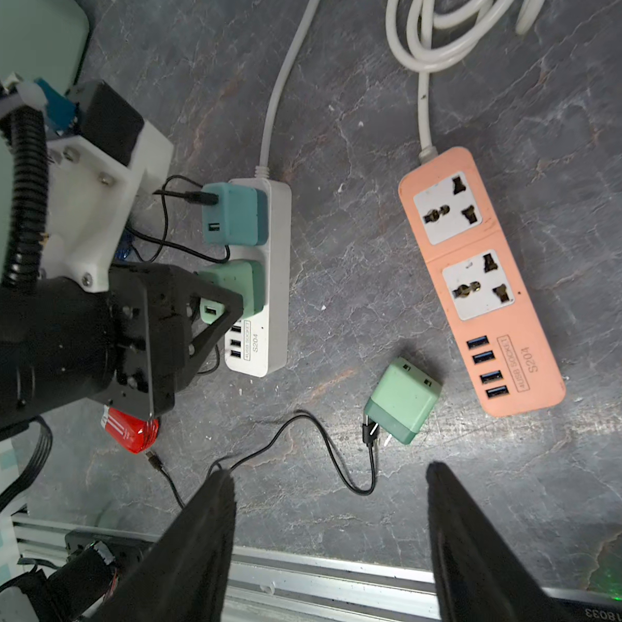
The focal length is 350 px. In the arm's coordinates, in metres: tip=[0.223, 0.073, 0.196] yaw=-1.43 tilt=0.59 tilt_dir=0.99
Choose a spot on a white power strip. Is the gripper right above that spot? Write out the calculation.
White power strip: at (275, 270)
Going straight down, the gripper lands at: (440, 353)
Offset right in the image ≈ -0.135 m
Offset up in the image ≈ 0.058 m
Image right, in the arm's axes = (cos(yaw), sin(yaw)) = (cos(-1.43), sin(-1.43)) = (0.140, -0.990)
Image up, in the arm's axes = (-sin(yaw), cos(yaw)) = (0.990, 0.140)
Move = offset right * image right + offset up * image up = -0.135 * (0.140, -0.990) + 0.058 * (0.990, 0.140) = (0.039, 0.142) m
New position = tip + move = (0.223, 0.073) + (0.039, 0.142) = (0.262, 0.215) m
Length of the move = sqrt(0.039^2 + 0.142^2) = 0.147 m
Lined up (within 0.02 m)? 0.147 >= 0.02, so no
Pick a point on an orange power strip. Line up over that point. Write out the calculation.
Orange power strip: at (480, 280)
Going straight down, the gripper lands at: (440, 353)
Offset right in the image ≈ 0.028 m
Offset up in the image ≈ 0.053 m
Image right, in the arm's axes = (cos(yaw), sin(yaw)) = (cos(-1.43), sin(-1.43)) = (0.140, -0.990)
Image up, in the arm's axes = (-sin(yaw), cos(yaw)) = (0.990, 0.140)
Move = offset right * image right + offset up * image up = 0.028 * (0.140, -0.990) + 0.053 * (0.990, 0.140) = (0.056, -0.020) m
New position = tip + move = (0.223, 0.073) + (0.056, -0.020) = (0.279, 0.053) m
Length of the move = sqrt(0.056^2 + (-0.020)^2) = 0.059 m
Lined up before the move (within 0.02 m)? 0.059 >= 0.02, so no
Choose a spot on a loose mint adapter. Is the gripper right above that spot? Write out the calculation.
Loose mint adapter: at (402, 398)
Going straight down, the gripper lands at: (440, 353)
Offset right in the image ≈ -0.021 m
Offset up in the image ≈ -0.029 m
Image right, in the arm's axes = (cos(yaw), sin(yaw)) = (cos(-1.43), sin(-1.43)) = (0.140, -0.990)
Image up, in the arm's axes = (-sin(yaw), cos(yaw)) = (0.990, 0.140)
Move = offset right * image right + offset up * image up = -0.021 * (0.140, -0.990) + (-0.029) * (0.990, 0.140) = (-0.032, 0.017) m
New position = tip + move = (0.223, 0.073) + (-0.032, 0.017) = (0.191, 0.090) m
Length of the move = sqrt((-0.032)^2 + 0.017^2) = 0.036 m
Lined up (within 0.02 m)? 0.036 >= 0.02, so no
